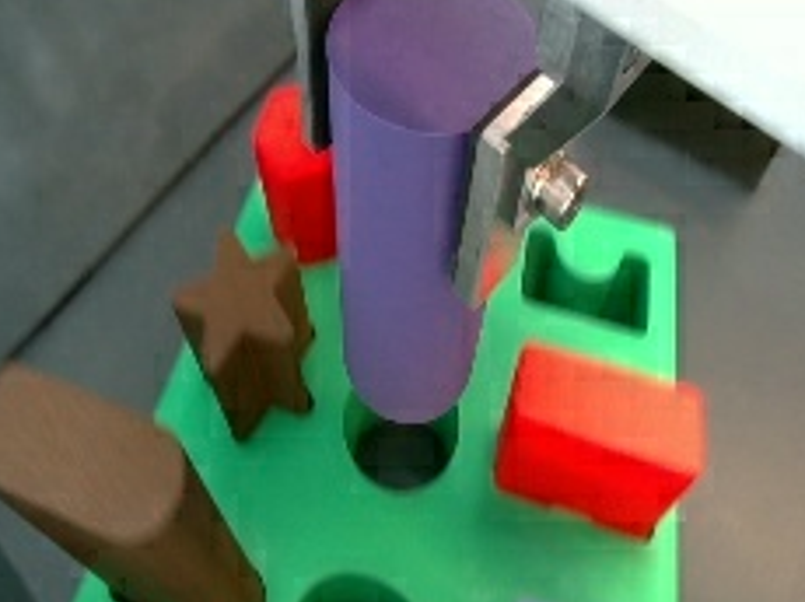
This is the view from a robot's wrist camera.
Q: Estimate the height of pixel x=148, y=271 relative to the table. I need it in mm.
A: 0 mm.
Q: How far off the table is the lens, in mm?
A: 277 mm.
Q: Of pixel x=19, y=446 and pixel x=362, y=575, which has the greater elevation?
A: Pixel x=19, y=446.
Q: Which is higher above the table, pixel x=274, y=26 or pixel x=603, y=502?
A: Pixel x=603, y=502.
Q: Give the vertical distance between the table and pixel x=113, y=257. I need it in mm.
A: 0 mm.
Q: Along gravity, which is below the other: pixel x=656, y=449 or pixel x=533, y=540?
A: Pixel x=533, y=540.
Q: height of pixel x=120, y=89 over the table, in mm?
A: 48 mm.
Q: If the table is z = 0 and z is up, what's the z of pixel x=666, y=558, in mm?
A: 50 mm.
